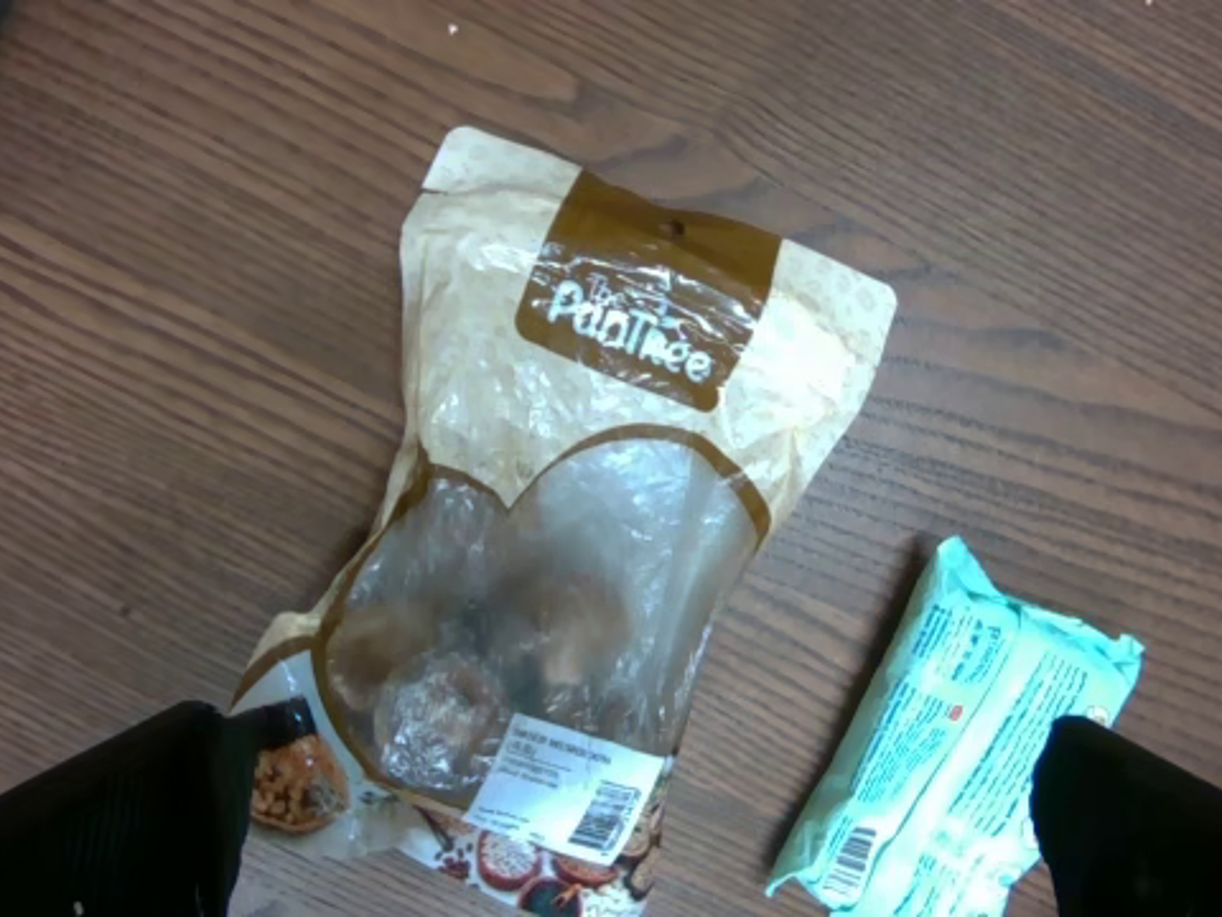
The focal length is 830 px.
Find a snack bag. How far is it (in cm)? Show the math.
Pixel: (645, 345)
Endpoints: (437, 866), (670, 211)
Span in the image = √((670 - 437)² + (866 - 211)²) = 695 px
True span ≈ 20.8 cm
Depth = focal length × true span / span in the image = 830 × 20.8 / 695 = 24.8 cm
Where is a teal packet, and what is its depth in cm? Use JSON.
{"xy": [912, 844], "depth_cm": 26.3}
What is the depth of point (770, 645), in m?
0.277
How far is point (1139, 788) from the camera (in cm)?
7.7
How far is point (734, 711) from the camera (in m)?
0.277
